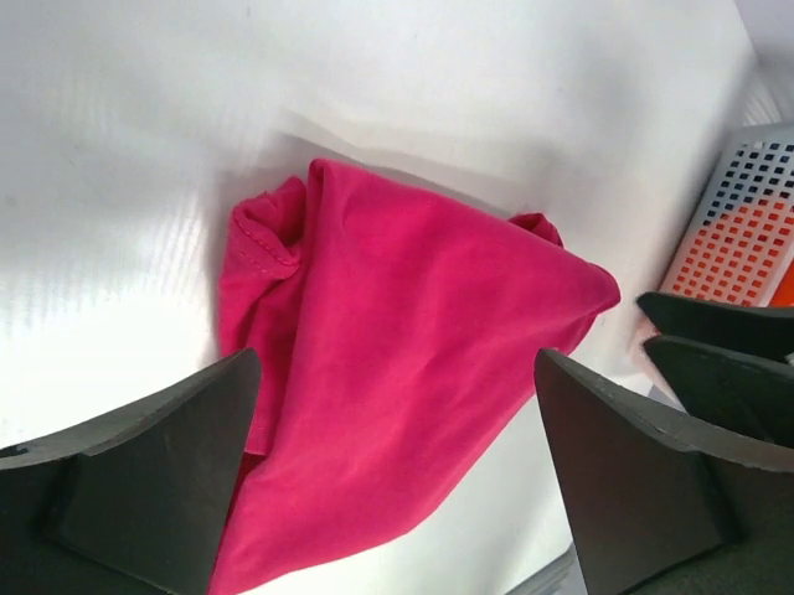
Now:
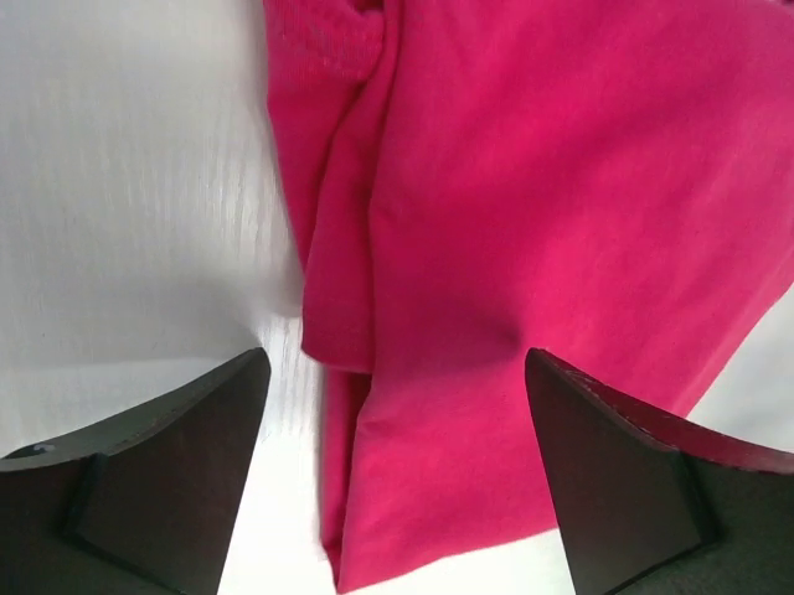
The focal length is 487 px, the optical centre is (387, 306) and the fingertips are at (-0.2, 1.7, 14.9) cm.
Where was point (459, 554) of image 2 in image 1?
[299, 570]
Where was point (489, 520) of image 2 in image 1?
[324, 543]
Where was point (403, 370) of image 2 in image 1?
[289, 450]
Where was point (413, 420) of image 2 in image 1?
[285, 479]
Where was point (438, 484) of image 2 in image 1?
[292, 519]
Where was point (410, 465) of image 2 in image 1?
[275, 508]
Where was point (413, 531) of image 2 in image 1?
[270, 553]
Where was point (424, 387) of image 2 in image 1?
[298, 459]
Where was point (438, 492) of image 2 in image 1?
[291, 525]
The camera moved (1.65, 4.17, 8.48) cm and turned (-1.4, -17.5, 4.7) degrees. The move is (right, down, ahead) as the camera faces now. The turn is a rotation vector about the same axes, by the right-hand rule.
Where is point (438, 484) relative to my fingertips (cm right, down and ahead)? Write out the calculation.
In image 1: (292, 519)
Lens distortion: small, but there's too little parallax to triangulate reliably
Depth ≈ 19.0 cm
Right of the camera = (x − centre x) × depth / focal length = (438 − 387) × 19.0 / 487 = 2.0 cm
Down from the camera = (y − centre y) × depth / focal length = (484 − 306) × 19.0 / 487 = 6.9 cm
From the fingertips = (right, down, depth) − fingertips = (2.0, 6.9, 19.0) − (-0.2, 1.7, 14.9) = (2.2, 5.2, 4.1) cm
Would closing now pinch that exact spot? no
